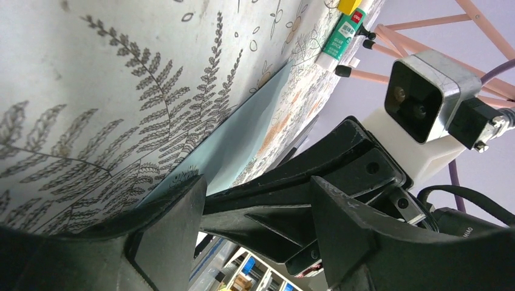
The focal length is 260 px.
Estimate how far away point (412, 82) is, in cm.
14.7
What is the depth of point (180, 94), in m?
0.09
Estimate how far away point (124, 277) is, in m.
0.06
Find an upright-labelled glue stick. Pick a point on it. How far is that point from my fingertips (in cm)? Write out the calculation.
Where the fingertips would meet: at (254, 181), depth ≈ 14.9 cm
Upright-labelled glue stick: at (338, 40), depth ≈ 24.8 cm
Ahead = object depth − fingertip depth = 24.8 − 14.9 = 9.9 cm
Right of the fingertips ≈ 7.8 cm
Down from the fingertips ≈ -12.1 cm
Straight-line distance = √(ahead² + right² + down²) = √(9.9² + 7.8² + (-12.1)²) = 17.5 cm
